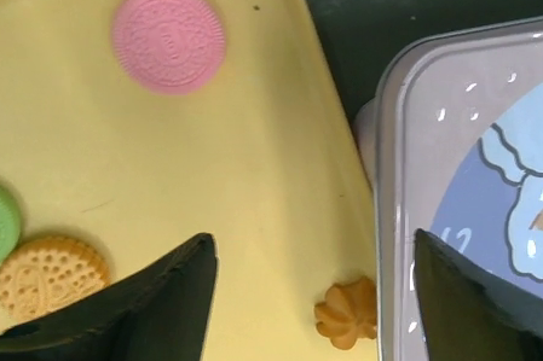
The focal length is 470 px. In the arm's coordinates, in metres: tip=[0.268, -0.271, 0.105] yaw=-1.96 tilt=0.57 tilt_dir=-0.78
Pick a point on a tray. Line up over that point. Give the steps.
Tray: at (248, 161)
Where the gripper would land: (273, 166)
Error right in the image ≈ -0.011 m
Error up in the image ≈ 0.004 m
Image right, in the arm's axes = (cos(yaw), sin(yaw)) = (cos(-1.96), sin(-1.96)) = (-0.379, -0.925)
Image up, in the arm's axes = (-sin(yaw), cos(yaw)) = (0.925, -0.379)
Move = error right × image right + error up × image up = -0.011 × (-0.379, -0.925) + 0.004 × (0.925, -0.379) = (0.008, 0.009) m
Target = tip + move = (0.268, -0.271) + (0.008, 0.009) = (0.276, -0.262) m
Length of the move = √(0.008² + 0.009²) = 0.012 m
Already lined up (within 0.02 m)? 0.012 < 0.02, so yes
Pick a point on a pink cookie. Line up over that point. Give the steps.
Pink cookie: at (167, 31)
Where the gripper would land: (273, 166)
Error right in the image ≈ -0.042 m
Error up in the image ≈ 0.063 m
Image right, in the arm's axes = (cos(yaw), sin(yaw)) = (cos(-1.96), sin(-1.96)) = (-0.379, -0.925)
Image up, in the arm's axes = (-sin(yaw), cos(yaw)) = (0.925, -0.379)
Move = error right × image right + error up × image up = -0.042 × (-0.379, -0.925) + 0.063 × (0.925, -0.379) = (0.074, 0.015) m
Target = tip + move = (0.268, -0.271) + (0.074, 0.015) = (0.342, -0.256) m
Length of the move = √(0.074² + 0.015²) = 0.076 m
Already lined up (within 0.02 m)? 0.076 ≥ 0.02, so no
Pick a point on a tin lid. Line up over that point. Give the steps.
Tin lid: at (533, 140)
Where the gripper would land: (273, 166)
Error right in the image ≈ 0.084 m
Error up in the image ≈ 0.026 m
Image right, in the arm's axes = (cos(yaw), sin(yaw)) = (cos(-1.96), sin(-1.96)) = (-0.379, -0.925)
Image up, in the arm's axes = (-sin(yaw), cos(yaw)) = (0.925, -0.379)
Move = error right × image right + error up × image up = 0.084 × (-0.379, -0.925) + 0.026 × (0.925, -0.379) = (-0.008, -0.088) m
Target = tip + move = (0.268, -0.271) + (-0.008, -0.088) = (0.260, -0.359) m
Length of the move = √((-0.008)² + (-0.088)²) = 0.088 m
Already lined up (within 0.02 m)? 0.088 ≥ 0.02, so no
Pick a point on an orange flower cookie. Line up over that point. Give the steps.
Orange flower cookie: at (345, 315)
Where the gripper would land: (273, 166)
Error right in the image ≈ 0.036 m
Error up in the image ≈ -0.089 m
Image right, in the arm's axes = (cos(yaw), sin(yaw)) = (cos(-1.96), sin(-1.96)) = (-0.379, -0.925)
Image up, in the arm's axes = (-sin(yaw), cos(yaw)) = (0.925, -0.379)
Move = error right × image right + error up × image up = 0.036 × (-0.379, -0.925) + (-0.089) × (0.925, -0.379) = (-0.096, 0.000) m
Target = tip + move = (0.268, -0.271) + (-0.096, 0.000) = (0.172, -0.271) m
Length of the move = √((-0.096)² + 0.000²) = 0.096 m
Already lined up (within 0.02 m)? 0.096 ≥ 0.02, so no
